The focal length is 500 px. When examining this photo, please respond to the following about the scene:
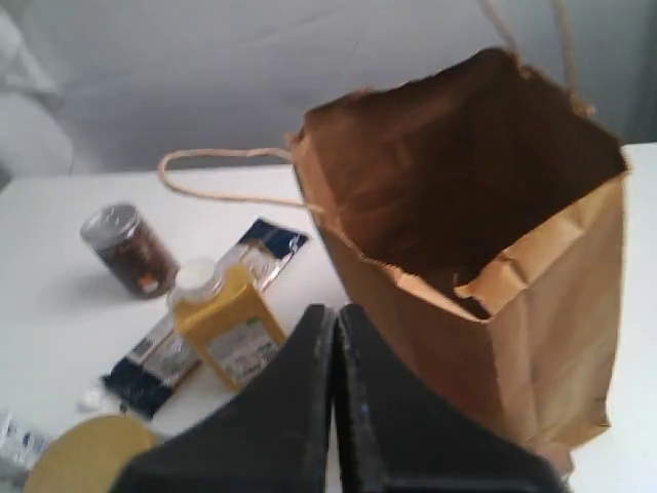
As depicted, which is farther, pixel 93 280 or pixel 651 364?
pixel 93 280

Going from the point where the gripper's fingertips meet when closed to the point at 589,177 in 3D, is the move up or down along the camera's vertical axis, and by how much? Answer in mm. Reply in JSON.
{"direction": "up", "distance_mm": 67}

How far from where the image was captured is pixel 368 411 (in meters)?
0.071

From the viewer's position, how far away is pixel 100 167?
1.339 meters

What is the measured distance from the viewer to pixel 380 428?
0.065 m

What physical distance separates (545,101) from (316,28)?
0.640m

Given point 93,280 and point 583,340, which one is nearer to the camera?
point 583,340

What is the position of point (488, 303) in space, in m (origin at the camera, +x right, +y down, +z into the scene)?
(0.081, 0.038, 0.255)

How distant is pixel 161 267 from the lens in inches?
26.22

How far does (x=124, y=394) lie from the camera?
55.7cm

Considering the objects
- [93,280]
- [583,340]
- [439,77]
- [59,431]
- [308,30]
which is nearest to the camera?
[583,340]

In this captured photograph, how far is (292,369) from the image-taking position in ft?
0.279

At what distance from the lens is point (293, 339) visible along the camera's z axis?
0.319 ft

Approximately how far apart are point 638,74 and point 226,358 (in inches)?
31.72

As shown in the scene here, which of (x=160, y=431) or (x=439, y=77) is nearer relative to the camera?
(x=439, y=77)

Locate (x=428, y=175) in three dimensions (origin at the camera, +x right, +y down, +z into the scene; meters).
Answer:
(0.097, -0.050, 0.483)

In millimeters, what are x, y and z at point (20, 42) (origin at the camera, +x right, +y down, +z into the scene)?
(-663, -398, 1101)

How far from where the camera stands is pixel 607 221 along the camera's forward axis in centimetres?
27.8

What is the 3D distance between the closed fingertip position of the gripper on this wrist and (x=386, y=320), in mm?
192

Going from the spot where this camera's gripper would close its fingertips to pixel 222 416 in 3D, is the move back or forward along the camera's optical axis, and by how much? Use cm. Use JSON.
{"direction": "back", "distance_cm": 5.1}

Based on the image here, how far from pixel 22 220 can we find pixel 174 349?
541 millimetres

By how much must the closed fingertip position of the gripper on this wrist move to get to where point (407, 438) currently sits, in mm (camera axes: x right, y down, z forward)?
(8, -8, -57)

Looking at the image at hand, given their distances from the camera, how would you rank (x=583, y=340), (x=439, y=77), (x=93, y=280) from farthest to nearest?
(x=93, y=280) > (x=439, y=77) > (x=583, y=340)

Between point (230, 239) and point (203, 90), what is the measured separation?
0.470 metres

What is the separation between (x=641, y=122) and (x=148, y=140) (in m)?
1.034

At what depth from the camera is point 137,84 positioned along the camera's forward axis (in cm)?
111.7

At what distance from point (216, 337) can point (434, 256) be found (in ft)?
0.808
